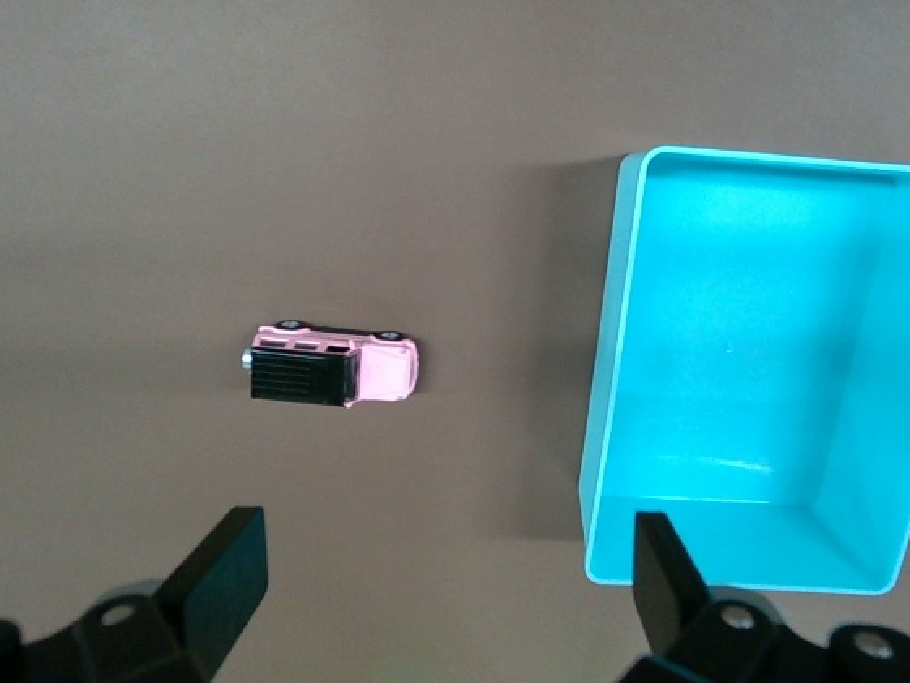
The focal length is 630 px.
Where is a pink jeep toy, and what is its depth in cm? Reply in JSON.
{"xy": [300, 362], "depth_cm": 45.6}
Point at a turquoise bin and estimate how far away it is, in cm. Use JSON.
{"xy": [790, 309], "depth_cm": 51.9}
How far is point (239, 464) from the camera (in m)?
0.544
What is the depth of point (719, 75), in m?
0.469
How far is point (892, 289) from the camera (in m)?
0.492
